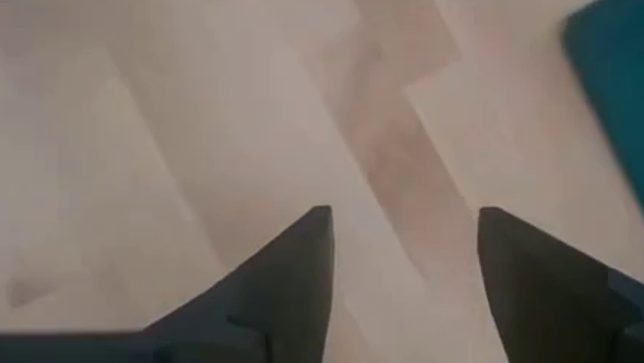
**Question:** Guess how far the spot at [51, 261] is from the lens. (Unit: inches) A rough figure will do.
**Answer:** 10 inches.

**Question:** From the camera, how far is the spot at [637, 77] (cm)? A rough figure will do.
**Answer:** 31 centimeters.

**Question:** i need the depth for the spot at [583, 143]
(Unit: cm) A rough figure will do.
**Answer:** 31 centimeters.

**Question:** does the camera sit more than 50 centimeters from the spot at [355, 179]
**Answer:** No.

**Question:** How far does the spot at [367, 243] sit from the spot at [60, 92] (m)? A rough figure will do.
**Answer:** 0.18 meters.

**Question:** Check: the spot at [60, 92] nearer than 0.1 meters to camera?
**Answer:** No.

